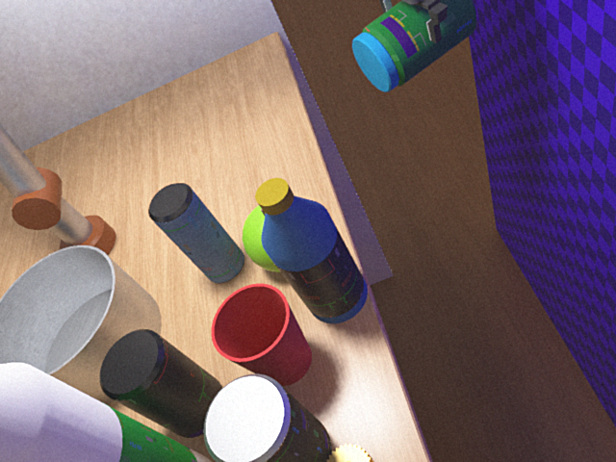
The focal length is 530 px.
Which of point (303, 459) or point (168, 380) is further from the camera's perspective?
point (168, 380)

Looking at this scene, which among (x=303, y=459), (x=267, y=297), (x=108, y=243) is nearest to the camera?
(x=303, y=459)

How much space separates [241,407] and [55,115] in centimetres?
76.9

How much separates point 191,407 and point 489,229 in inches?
49.06

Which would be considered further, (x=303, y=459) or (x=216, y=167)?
(x=216, y=167)

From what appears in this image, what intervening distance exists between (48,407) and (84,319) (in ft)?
1.251

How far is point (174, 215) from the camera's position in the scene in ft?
1.794

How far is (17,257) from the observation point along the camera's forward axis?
0.824m

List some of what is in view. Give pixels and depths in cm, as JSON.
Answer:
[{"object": "jar", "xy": [409, 41], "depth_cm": 62.4}, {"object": "bottle", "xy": [310, 253], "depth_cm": 46.4}, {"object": "can", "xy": [158, 382], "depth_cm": 45.9}, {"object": "cup", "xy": [257, 330], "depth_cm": 54.8}]

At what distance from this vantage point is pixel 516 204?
1.219m

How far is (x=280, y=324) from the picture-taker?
1.809ft

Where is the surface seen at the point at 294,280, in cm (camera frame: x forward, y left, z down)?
(49.9, 1.3, 4.6)

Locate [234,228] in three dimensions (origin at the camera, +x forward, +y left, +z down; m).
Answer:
(0.695, 0.096, -0.003)

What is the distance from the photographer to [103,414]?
383mm

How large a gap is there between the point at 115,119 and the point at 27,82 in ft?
0.501

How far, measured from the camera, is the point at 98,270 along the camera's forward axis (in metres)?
0.671

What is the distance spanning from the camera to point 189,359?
0.514 meters

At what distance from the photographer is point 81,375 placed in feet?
1.810
